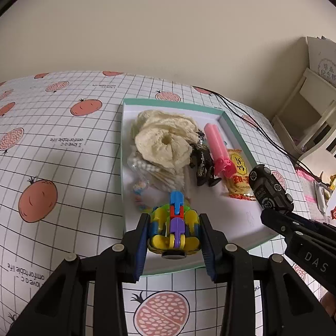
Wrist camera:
Could you estimate how far the colourful block toy at (173, 228) is from the camera in inches? Answer: 4 inches.
the point at (137, 131) vs the point at (110, 233), which is further away Answer: The point at (137, 131).
Tell me: the point at (110, 210) or the point at (220, 87), which is nearer the camera? Answer: The point at (110, 210).
Depth estimate for the point at (227, 106), please. (in inches) Answer: 17 inches.
Work out how far the point at (138, 153) is from the camera's viewpoint. (in inches) Answer: 8 inches.
How far from the camera would you say the point at (113, 59) is in inches? Answer: 16 inches.
